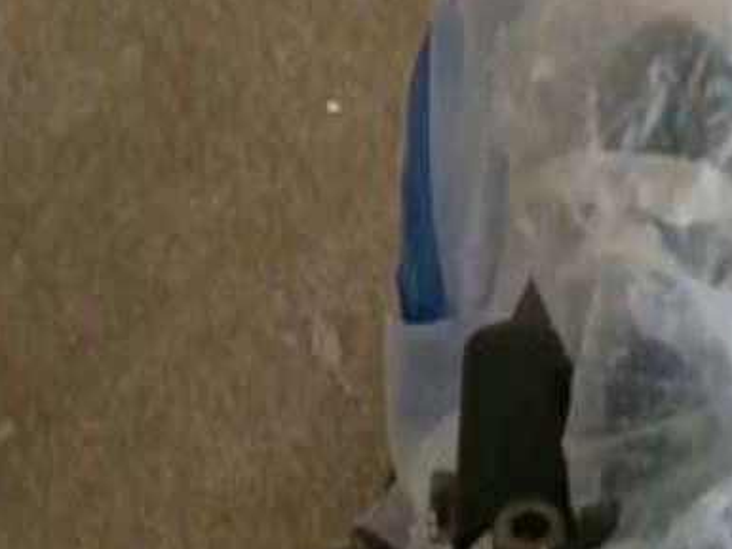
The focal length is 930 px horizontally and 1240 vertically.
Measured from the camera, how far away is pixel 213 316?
373 mm

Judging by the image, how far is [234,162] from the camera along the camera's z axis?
38.7cm

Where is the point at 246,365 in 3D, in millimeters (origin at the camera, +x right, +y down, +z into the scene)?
(-44, 27, 369)

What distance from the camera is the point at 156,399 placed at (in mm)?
365

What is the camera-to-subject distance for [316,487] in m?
0.36

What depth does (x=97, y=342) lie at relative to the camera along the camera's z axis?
0.37 m

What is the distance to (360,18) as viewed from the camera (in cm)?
40.3

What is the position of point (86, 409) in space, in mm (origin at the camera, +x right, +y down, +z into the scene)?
(-102, 38, 365)

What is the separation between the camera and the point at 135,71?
396mm

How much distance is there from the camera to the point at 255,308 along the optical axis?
0.37 metres

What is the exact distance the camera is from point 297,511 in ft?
1.17

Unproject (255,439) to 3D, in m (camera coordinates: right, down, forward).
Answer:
(-0.040, 0.047, 0.362)
